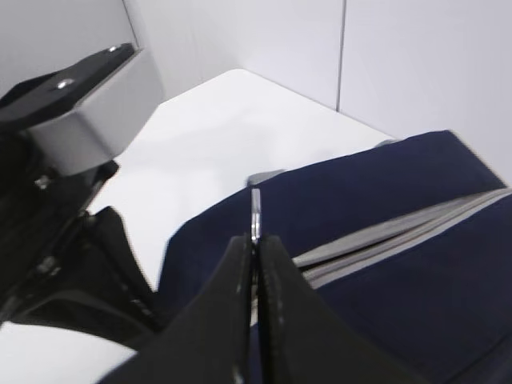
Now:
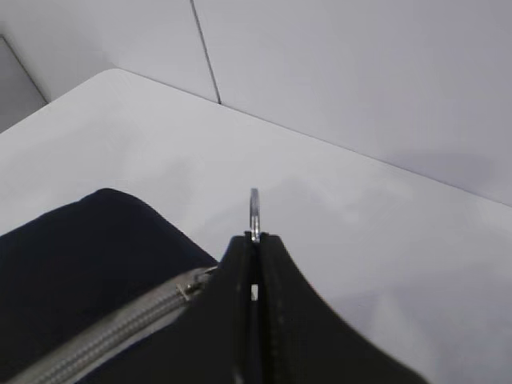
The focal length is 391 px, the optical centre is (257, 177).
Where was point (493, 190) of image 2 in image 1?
out of view
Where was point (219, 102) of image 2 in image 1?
[337, 110]
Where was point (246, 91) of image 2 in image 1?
[370, 105]
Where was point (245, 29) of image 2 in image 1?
[389, 54]
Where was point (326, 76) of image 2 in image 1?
[457, 102]
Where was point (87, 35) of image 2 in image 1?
[224, 38]
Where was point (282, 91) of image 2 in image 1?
[407, 109]
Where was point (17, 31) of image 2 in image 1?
[150, 24]
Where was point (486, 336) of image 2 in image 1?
out of view
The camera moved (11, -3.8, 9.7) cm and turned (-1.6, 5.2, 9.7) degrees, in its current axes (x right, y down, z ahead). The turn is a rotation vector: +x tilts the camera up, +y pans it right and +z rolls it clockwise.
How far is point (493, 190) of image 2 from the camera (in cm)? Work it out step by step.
Same point in image 1: out of view, so can't triangulate
Depth by eye ≈ 37.2 cm
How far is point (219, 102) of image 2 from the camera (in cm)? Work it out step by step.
Same point in image 1: (337, 110)
Lens distortion: small
With the camera's turn undone = (337, 110) rotated by (1.6, -5.2, -9.7) degrees = (288, 90)
Disparity in x = 288 - 219 = 69 px
Pixels from centre = 288 - 257 = 31 px
Depth = (focal length · move right - pixels from centre · move ahead) / disparity = (391 · 11 - 31 · 9.7) / 69 = (4301 - 300.7) / 69 = 4000.3 / 69 = 58.0 cm
